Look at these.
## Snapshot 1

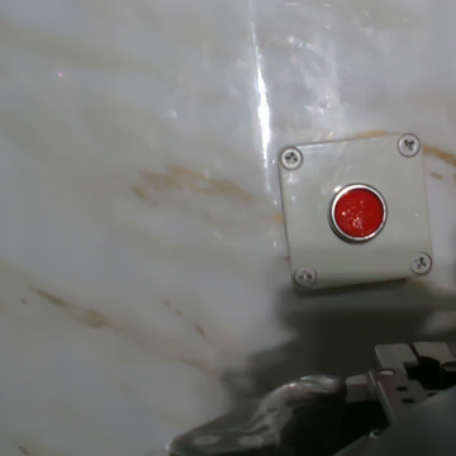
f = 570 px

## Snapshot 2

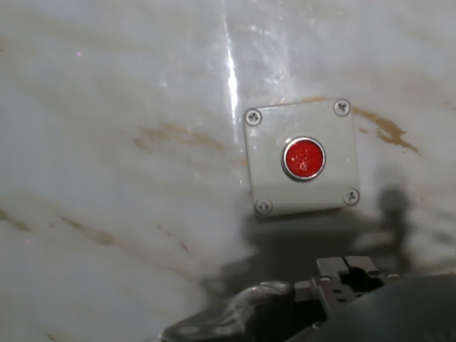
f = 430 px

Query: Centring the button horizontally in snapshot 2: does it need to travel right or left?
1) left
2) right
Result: 1
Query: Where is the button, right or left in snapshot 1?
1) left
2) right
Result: 2
